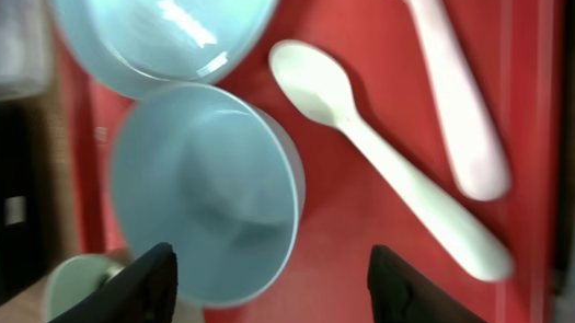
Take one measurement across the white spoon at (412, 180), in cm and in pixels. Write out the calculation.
Physical span ≈ 16.0 cm
Endpoints: (276, 44), (507, 276)
Span in pixels = √((507 - 276)² + (276 - 44)²) = 327 px
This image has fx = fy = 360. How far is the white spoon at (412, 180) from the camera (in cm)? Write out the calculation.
Distance from the camera = focal length · physical span / span in pixels = 360 · 16.0 / 327 = 17.6 cm
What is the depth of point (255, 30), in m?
0.195
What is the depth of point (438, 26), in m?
0.164
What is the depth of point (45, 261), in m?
0.321
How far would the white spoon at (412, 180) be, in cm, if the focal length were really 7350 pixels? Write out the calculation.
Distance from the camera = focal length · physical span / span in pixels = 7350 · 16.0 / 327 = 359.6 cm
